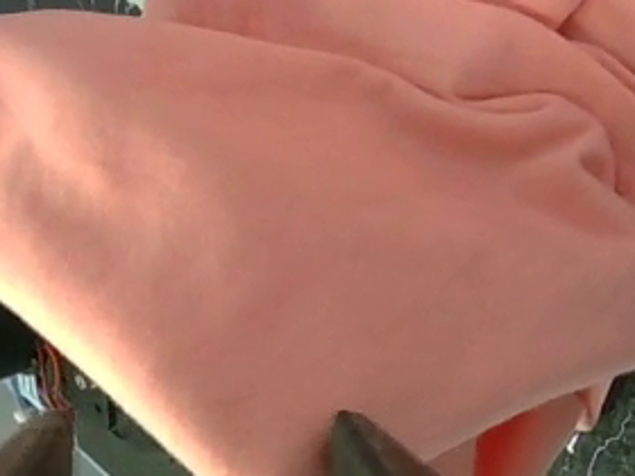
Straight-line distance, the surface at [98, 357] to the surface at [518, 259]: 9.0 cm.
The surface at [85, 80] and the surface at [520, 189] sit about 10.4 cm from each other.
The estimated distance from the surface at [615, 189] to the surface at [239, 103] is 9.4 cm.
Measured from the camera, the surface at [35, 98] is 20.7 cm away.
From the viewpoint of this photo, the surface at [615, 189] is 22.6 cm away.
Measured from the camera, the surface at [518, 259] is 19.4 cm away.
